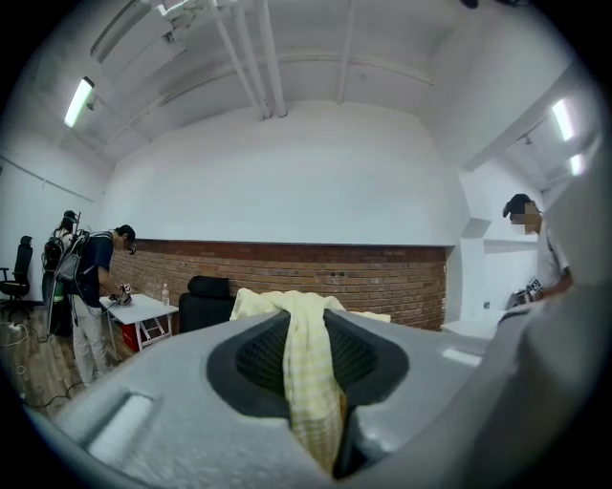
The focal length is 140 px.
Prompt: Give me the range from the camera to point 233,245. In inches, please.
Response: Depth: 47.1 in.

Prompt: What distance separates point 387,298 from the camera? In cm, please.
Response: It's about 107.6 cm away.

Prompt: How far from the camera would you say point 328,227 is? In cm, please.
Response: It's about 107.5 cm away.

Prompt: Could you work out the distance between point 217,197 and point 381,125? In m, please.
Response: roughly 1.839 m

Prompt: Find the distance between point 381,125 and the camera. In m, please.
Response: 1.215 m from the camera.

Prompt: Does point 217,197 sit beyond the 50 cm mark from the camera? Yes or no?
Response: Yes.

